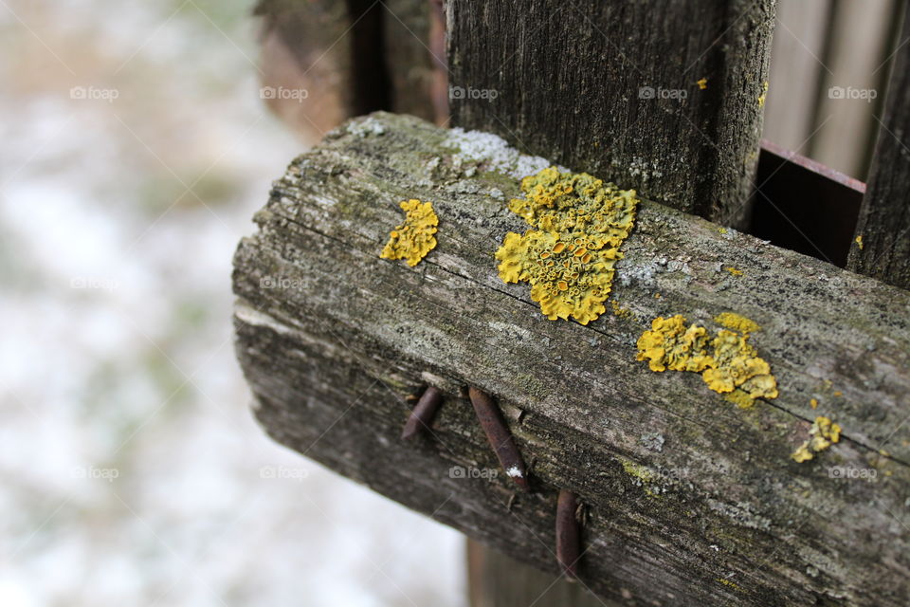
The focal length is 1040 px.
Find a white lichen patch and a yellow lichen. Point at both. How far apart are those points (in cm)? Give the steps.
White lichen patch: pixel (492, 154), depth ~ 25.6 cm
Yellow lichen: pixel (568, 241), depth ~ 23.7 cm
Gap across the image ~ 2.8 cm
Depth gap = 25.6 - 23.7 = 1.9 cm
Straight-line distance = sqrt(gap across the image**2 + depth gap**2) = sqrt(2.8**2 + 1.9**2) = 3.4 cm
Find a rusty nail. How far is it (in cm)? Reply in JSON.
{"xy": [499, 436], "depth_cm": 23.0}
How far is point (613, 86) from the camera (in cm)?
23.2
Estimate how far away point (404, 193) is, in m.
0.248
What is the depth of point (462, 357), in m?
0.230
